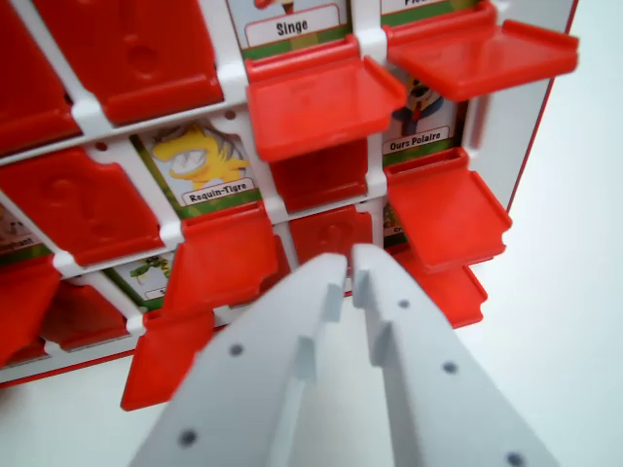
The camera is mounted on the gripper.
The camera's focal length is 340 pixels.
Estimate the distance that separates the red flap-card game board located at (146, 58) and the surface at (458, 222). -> 8.3 centimeters.
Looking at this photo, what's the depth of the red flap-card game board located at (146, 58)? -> 6.7 centimeters.
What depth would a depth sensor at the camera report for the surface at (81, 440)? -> 14.1 centimeters.
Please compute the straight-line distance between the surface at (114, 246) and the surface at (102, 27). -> 5.9 centimeters.
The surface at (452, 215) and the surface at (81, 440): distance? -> 17.3 centimeters.
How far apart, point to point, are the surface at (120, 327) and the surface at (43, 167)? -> 7.0 centimeters.
